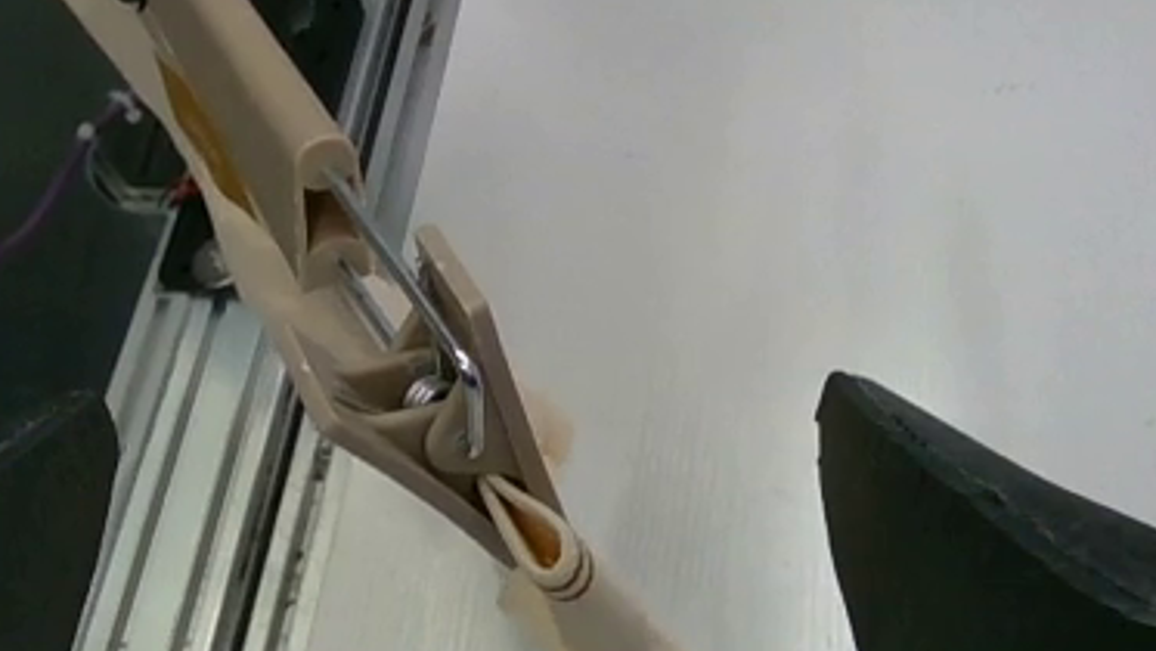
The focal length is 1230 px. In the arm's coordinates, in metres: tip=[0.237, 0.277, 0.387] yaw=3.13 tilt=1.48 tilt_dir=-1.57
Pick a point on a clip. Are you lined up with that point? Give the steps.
Clip: at (463, 401)
Spot straight below the gripper: (478, 455)
Offset right in the image ~ -0.001 m
Offset up in the image ~ 0.006 m
Image right, in the arm's axes = (cos(yaw), sin(yaw)) = (cos(3.13), sin(3.13)) = (-1.000, 0.012)
Image up, in the arm's axes = (-sin(yaw), cos(yaw)) = (-0.012, -1.000)
Move = offset right * image right + offset up * image up = -0.001 * (-1.000, 0.012) + 0.006 * (-0.012, -1.000) = (0.001, -0.006) m
Target = tip + move = (0.237, 0.277) + (0.001, -0.006) = (0.238, 0.271) m
Distance to move = sqrt(0.001**2 + (-0.006)**2) = 0.006 m
Lined up (within 0.02 m)? 0.006 < 0.02, so yes
